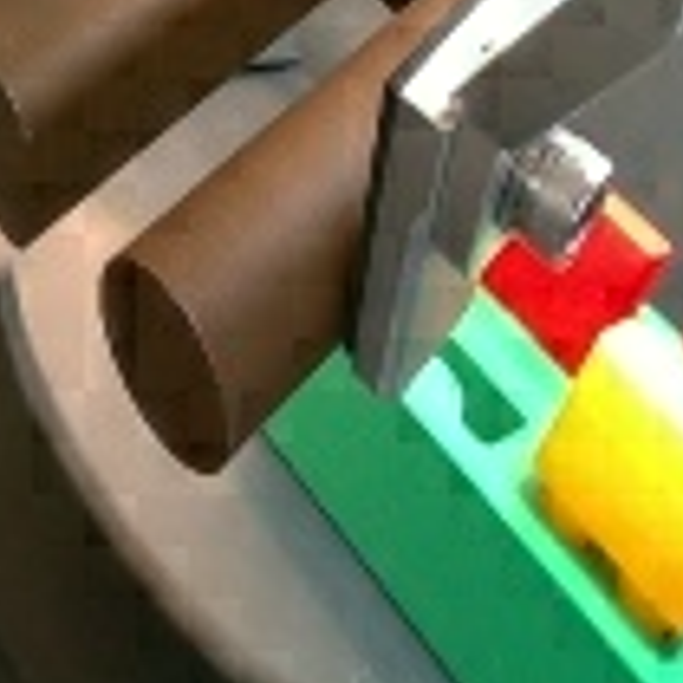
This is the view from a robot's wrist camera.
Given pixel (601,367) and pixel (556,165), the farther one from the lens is pixel (601,367).
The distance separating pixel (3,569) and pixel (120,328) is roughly 14 cm.
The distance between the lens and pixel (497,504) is 35 cm.
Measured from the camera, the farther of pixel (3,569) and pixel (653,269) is pixel (653,269).
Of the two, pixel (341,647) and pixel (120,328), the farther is pixel (341,647).
